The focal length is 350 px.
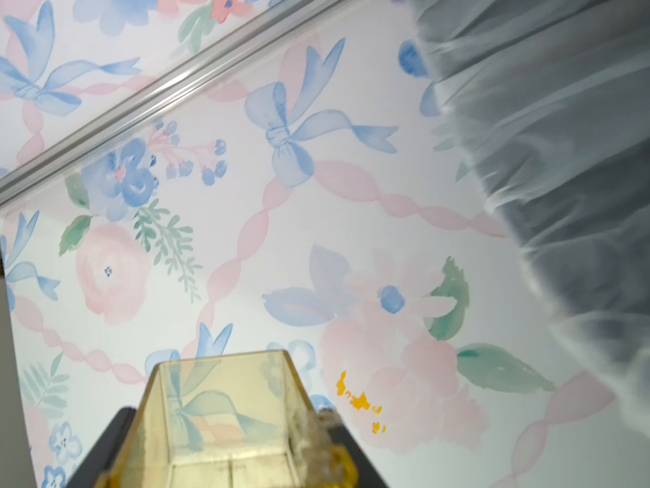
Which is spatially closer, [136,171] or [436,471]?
[436,471]

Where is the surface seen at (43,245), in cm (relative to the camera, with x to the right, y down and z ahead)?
(-48.1, 0.5, 51.1)

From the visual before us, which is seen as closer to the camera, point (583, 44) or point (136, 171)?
point (583, 44)

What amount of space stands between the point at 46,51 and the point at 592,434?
0.702 meters

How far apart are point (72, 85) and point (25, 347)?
16.55 inches

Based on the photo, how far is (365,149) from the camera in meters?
0.469

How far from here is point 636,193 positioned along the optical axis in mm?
160

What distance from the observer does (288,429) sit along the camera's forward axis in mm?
100

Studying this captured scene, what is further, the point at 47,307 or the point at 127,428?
the point at 47,307

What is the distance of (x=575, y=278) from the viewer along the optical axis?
0.522 feet

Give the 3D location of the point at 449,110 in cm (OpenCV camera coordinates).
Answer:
(5.8, -6.1, 19.1)

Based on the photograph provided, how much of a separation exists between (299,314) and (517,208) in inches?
12.98

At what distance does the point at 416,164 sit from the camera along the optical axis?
1.524 ft

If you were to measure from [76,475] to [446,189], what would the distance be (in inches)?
17.86

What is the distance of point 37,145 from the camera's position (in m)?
0.460

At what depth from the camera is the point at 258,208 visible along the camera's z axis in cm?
48.0

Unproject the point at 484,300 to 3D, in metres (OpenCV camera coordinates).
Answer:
(0.169, 0.057, 0.458)

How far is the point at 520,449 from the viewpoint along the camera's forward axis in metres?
0.455

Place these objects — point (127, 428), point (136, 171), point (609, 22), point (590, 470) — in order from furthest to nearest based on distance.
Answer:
point (136, 171) > point (590, 470) > point (609, 22) > point (127, 428)

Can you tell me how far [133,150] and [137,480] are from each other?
54.1 centimetres

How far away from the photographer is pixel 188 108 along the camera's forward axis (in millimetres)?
492

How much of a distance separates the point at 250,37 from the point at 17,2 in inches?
10.72

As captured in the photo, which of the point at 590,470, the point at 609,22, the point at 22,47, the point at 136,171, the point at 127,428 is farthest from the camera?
the point at 136,171
